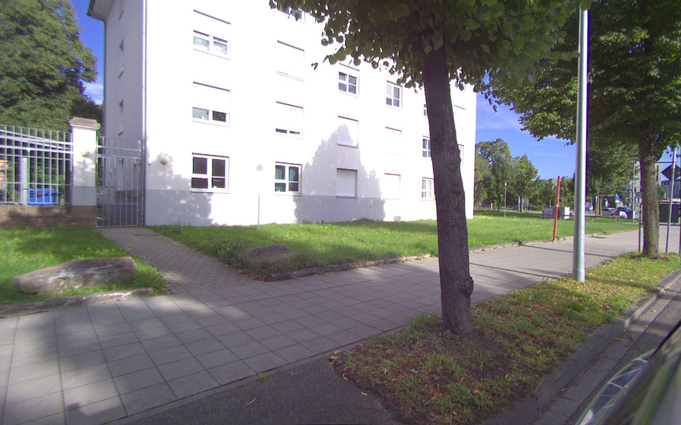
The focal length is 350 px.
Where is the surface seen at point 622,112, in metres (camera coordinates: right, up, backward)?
(7.53, 2.42, -9.25)

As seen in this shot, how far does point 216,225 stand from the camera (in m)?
14.4

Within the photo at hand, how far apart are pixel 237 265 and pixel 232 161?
8.83m

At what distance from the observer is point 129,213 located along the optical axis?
597 inches

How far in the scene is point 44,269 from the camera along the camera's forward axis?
15.7 feet

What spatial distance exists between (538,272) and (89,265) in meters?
8.16

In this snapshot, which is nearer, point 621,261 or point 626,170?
point 621,261

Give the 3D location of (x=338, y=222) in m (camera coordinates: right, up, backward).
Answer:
(0.12, -0.66, -16.57)

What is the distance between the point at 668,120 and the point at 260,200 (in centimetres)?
1378

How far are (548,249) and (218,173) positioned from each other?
14766 mm

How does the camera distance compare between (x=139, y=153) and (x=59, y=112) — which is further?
(x=59, y=112)

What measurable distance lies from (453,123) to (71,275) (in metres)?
4.96

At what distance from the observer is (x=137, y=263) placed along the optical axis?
19.1 feet

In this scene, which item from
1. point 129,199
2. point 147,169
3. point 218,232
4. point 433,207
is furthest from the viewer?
point 433,207

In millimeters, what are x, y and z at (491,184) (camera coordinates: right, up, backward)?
(26038, 3823, -58829)

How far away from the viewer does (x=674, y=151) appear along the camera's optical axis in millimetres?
10049

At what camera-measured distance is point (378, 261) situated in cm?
762

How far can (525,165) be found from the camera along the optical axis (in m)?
67.9

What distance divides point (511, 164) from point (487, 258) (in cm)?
5658

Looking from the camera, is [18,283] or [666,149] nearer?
[18,283]

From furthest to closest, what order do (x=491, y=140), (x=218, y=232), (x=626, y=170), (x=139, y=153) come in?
(x=491, y=140) → (x=626, y=170) → (x=139, y=153) → (x=218, y=232)

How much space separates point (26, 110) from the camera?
23.7m

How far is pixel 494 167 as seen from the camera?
6131 centimetres
